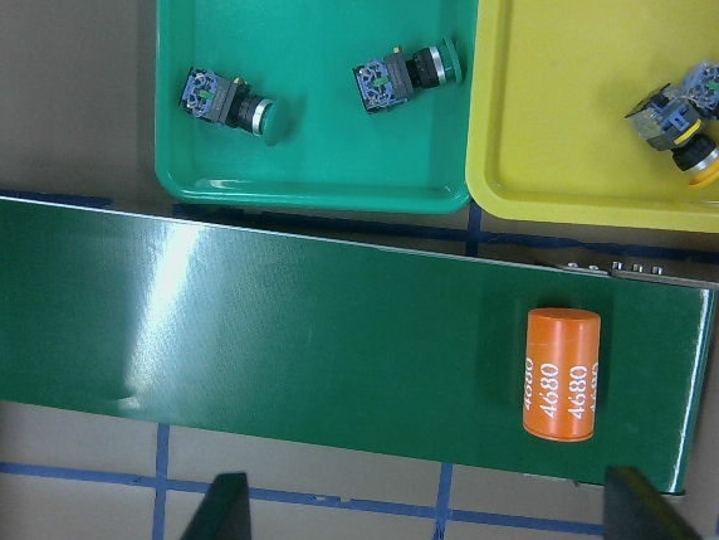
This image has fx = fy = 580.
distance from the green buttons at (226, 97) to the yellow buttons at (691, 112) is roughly thirty-four centimetres
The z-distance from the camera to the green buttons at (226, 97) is forty-five centimetres.
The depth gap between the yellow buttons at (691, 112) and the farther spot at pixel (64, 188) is eight centimetres.
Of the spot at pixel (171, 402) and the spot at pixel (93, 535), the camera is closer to the spot at pixel (171, 402).
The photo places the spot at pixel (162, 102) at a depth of forty-six centimetres.
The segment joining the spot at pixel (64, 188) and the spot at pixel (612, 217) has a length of forty-four centimetres.
